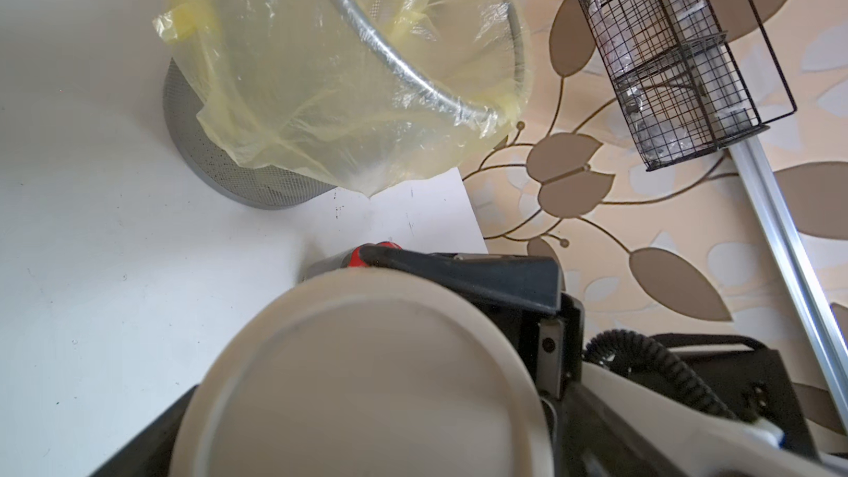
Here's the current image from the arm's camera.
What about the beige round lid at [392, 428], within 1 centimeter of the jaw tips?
no
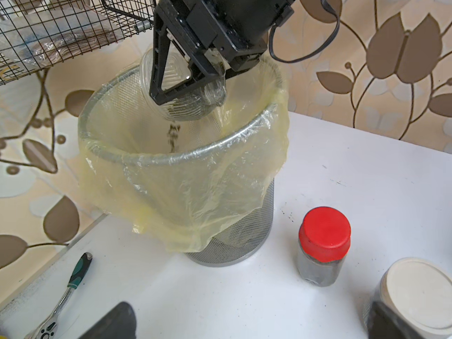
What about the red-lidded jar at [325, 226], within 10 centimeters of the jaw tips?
no
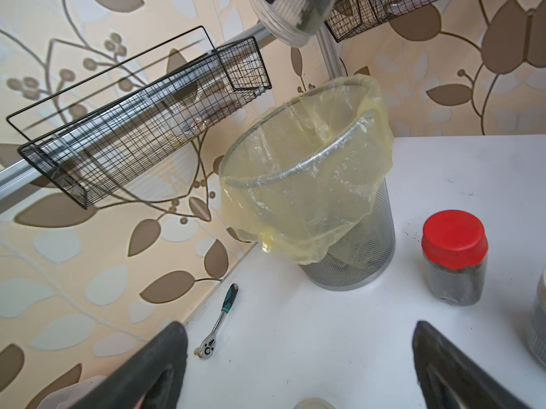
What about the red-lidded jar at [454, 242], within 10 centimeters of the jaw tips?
no
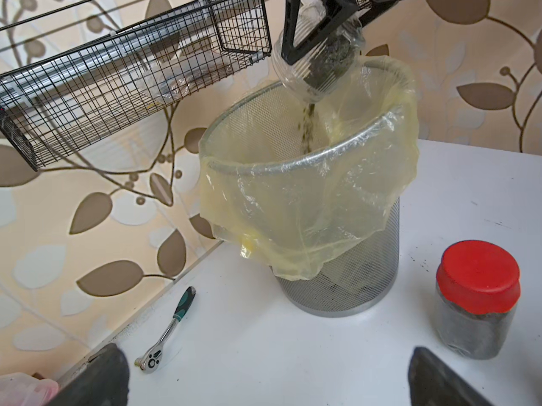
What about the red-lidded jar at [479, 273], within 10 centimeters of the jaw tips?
no
